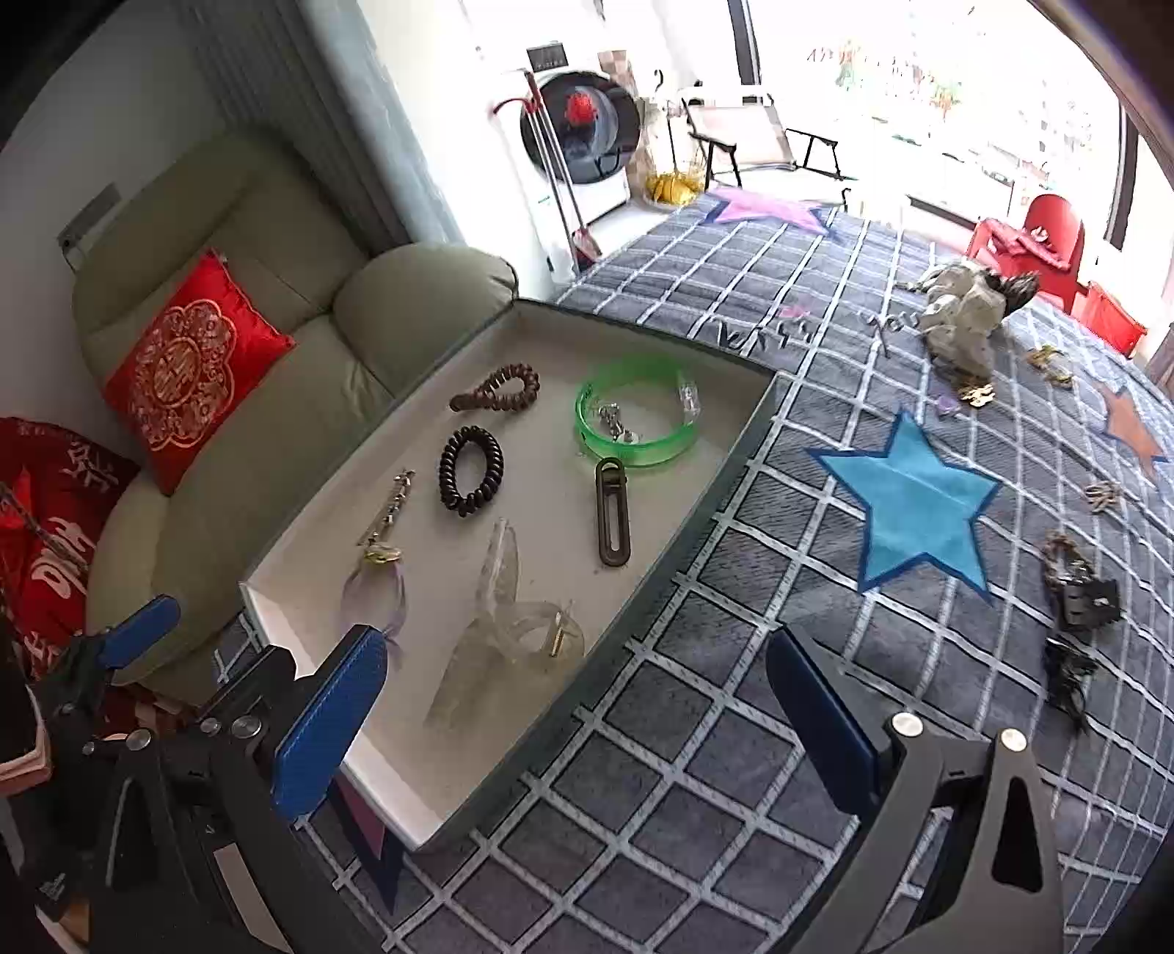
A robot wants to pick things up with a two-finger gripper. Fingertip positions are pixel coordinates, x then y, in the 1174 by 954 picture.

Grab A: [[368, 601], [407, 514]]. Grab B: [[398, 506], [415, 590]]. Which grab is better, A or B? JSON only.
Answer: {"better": "A", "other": "slips"}

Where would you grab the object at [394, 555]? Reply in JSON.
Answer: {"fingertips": [[367, 583], [405, 534]]}

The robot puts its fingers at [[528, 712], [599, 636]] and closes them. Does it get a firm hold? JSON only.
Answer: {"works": false, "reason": "slips"}

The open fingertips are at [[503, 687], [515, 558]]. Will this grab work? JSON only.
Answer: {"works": false, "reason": "finger_hits_object"}

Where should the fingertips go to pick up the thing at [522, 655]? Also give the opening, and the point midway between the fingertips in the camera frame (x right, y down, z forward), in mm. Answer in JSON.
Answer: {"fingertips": [[467, 639], [547, 586]], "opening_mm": 47, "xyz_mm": [-32, 53, 211]}

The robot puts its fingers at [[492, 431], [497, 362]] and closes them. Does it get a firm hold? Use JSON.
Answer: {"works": true}

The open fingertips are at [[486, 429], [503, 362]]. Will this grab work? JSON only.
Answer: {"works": true}

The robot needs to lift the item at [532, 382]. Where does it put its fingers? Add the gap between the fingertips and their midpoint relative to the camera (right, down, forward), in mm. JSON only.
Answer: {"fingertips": [[494, 426], [501, 364]], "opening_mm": 61, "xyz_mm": [-52, -74, 300]}

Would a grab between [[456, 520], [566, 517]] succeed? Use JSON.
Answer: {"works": false, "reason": "slips"}

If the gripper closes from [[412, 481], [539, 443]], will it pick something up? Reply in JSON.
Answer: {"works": true}

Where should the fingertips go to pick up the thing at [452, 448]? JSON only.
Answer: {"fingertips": [[429, 478], [522, 464]]}

